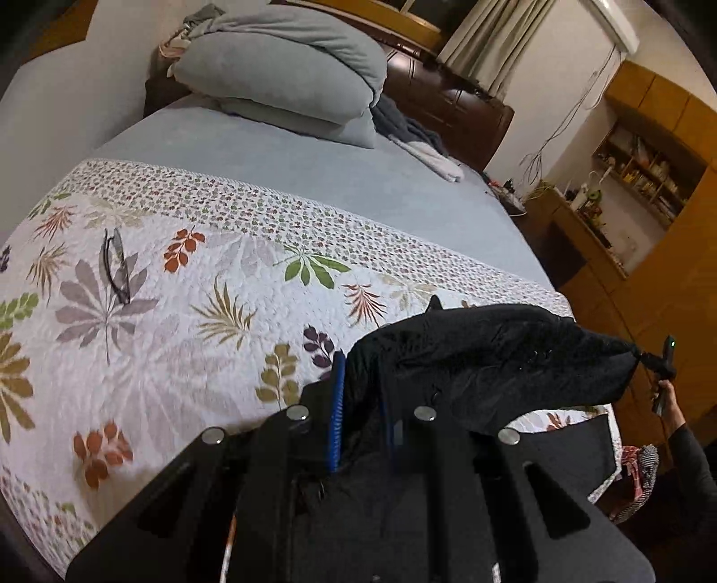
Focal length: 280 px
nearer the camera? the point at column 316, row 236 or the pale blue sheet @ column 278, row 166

The point at column 316, row 236.

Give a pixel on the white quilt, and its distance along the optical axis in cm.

column 188, row 287, 32 centimeters

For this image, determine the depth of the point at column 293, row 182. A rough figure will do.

61 centimeters.

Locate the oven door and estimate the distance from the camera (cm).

Can't see any oven door.

